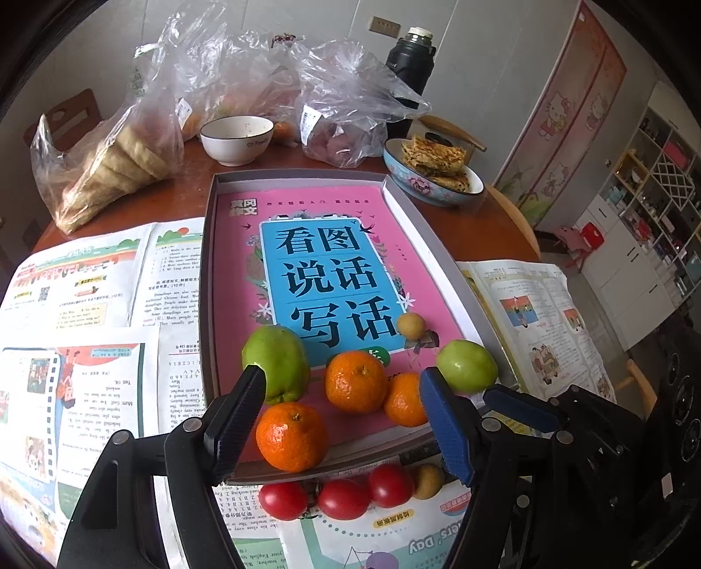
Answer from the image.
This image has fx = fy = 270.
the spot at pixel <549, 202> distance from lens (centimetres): 169.0
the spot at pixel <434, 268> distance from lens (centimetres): 27.9
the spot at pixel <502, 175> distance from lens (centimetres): 139.0
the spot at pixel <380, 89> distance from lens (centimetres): 33.3
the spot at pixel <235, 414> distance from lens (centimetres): 8.0
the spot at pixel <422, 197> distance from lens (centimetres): 38.6
